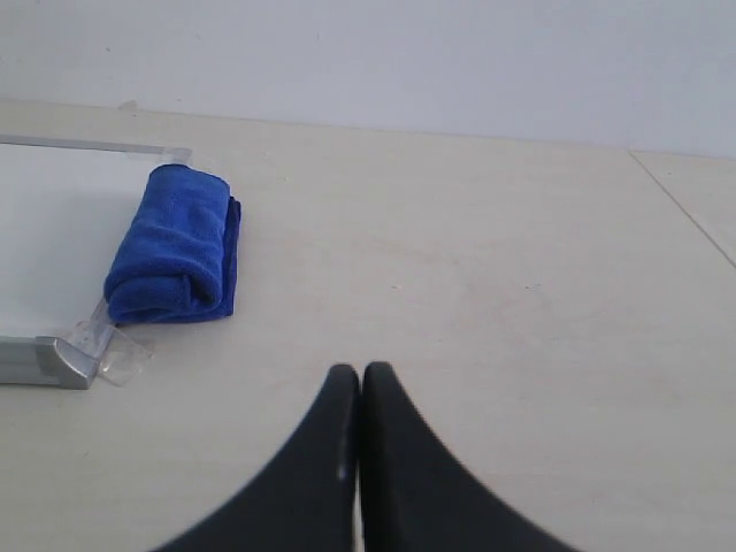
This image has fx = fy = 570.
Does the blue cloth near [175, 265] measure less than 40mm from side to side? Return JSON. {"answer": false}
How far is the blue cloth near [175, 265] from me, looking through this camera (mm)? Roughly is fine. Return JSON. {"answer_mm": 361}
